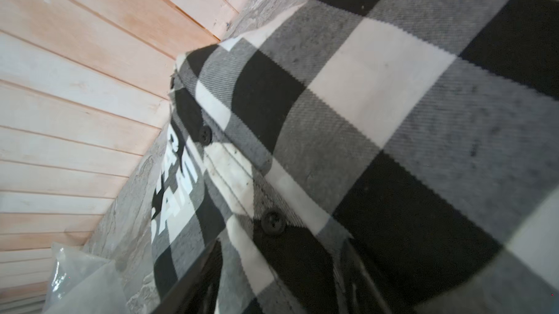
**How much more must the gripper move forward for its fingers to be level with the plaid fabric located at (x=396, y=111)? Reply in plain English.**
The remaining forward travel before the fingers are even with the plaid fabric located at (x=396, y=111) is 1.8 cm.

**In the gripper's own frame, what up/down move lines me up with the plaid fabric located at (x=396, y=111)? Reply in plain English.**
In the gripper frame, the vertical correction needed to align with the plaid fabric located at (x=396, y=111) is 5.8 cm up.

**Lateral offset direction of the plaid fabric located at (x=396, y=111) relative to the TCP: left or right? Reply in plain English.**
The plaid fabric located at (x=396, y=111) is positioned to the gripper's right.

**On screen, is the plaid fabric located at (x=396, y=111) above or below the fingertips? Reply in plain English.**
In the camera image, the plaid fabric located at (x=396, y=111) is above the fingertips.

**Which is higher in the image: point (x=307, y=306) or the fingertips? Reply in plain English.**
In the image, the fingertips appear higher than point (x=307, y=306).

